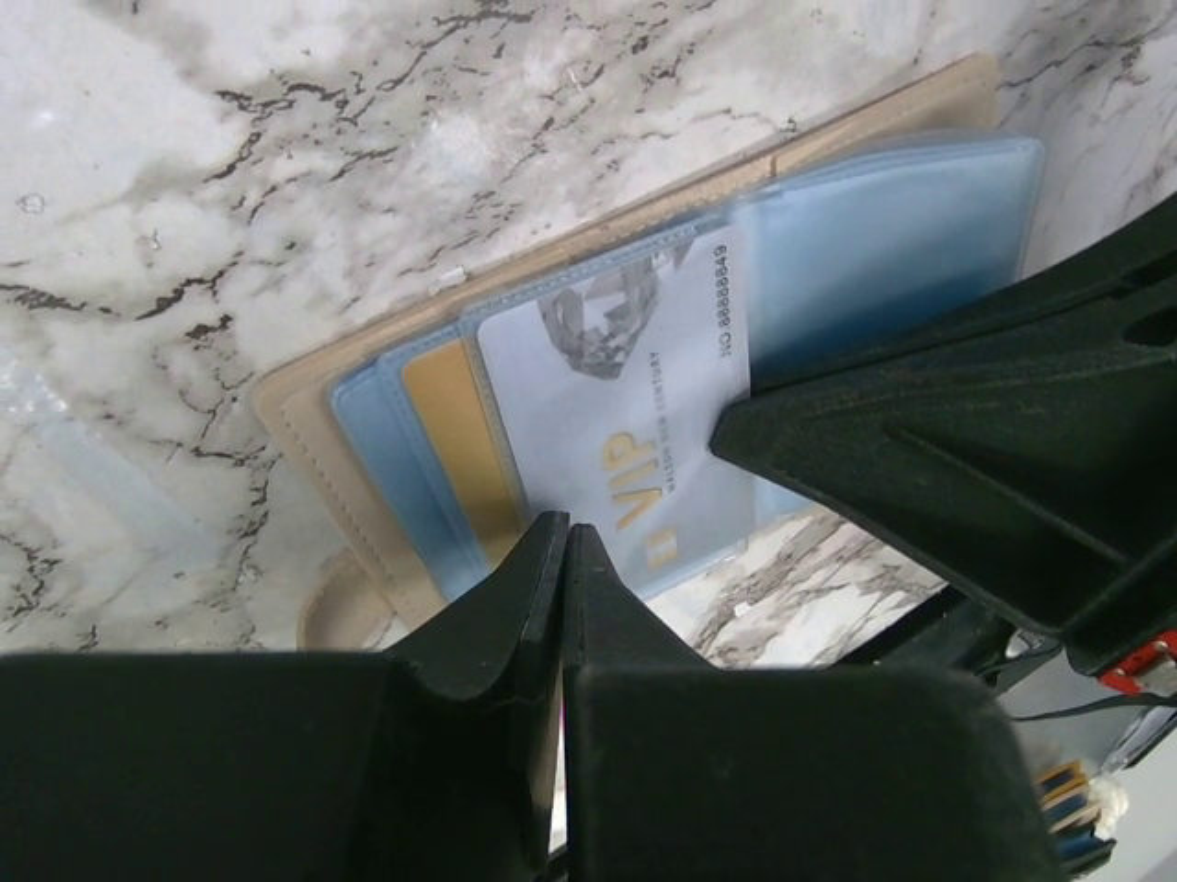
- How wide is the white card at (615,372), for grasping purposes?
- 5.3 cm.
